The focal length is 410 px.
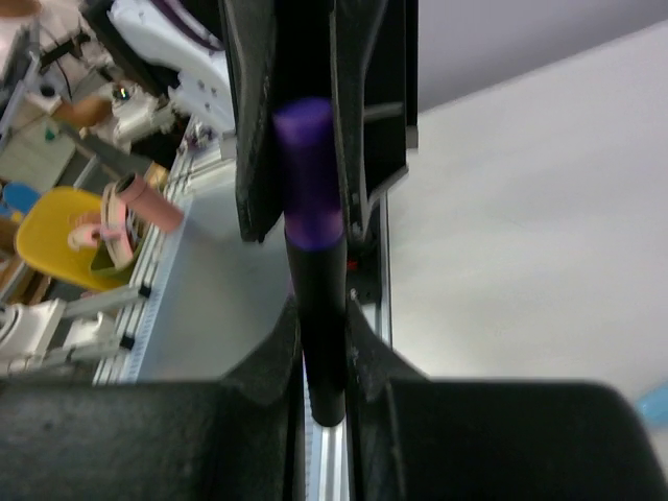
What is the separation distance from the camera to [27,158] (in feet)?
13.79

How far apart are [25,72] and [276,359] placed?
0.80 m

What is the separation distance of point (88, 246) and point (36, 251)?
157 millimetres

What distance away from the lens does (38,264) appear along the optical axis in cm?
135.1

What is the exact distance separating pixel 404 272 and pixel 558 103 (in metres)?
0.34

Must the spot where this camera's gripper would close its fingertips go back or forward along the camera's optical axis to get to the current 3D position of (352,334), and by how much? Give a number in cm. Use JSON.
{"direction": "back", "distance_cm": 4.1}

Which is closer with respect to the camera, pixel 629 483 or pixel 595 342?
pixel 629 483

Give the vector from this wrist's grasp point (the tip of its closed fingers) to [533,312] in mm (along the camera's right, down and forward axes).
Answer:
(225, 47, 300)

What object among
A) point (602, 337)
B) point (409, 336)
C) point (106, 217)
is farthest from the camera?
point (106, 217)

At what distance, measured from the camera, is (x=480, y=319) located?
1.552 ft

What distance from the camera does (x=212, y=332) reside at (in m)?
0.68

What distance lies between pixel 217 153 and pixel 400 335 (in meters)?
0.70

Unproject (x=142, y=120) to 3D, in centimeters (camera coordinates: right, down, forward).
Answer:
(-60.5, -41.9, 129.4)

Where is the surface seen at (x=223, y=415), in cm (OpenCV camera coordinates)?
(-1.1, 1.7, 4.2)

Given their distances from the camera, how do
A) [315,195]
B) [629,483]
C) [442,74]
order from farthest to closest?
1. [442,74]
2. [315,195]
3. [629,483]

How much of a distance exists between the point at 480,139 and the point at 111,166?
2.04 meters

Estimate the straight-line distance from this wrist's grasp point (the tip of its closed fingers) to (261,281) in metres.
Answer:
0.55

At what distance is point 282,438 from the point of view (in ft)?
0.20

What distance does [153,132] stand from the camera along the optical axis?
4.477 ft

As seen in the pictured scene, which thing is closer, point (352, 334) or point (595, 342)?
point (352, 334)

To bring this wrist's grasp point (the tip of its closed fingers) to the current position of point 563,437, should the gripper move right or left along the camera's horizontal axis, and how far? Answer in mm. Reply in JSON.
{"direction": "right", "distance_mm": 20}

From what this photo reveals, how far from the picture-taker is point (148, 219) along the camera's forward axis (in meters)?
0.87

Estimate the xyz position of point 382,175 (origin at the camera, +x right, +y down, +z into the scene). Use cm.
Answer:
(1.8, -2.7, 14.3)

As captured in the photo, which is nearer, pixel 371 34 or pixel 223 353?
pixel 371 34

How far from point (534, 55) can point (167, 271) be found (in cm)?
78.4

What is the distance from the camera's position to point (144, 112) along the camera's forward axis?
1.28 m

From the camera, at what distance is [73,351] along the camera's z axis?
78.7cm
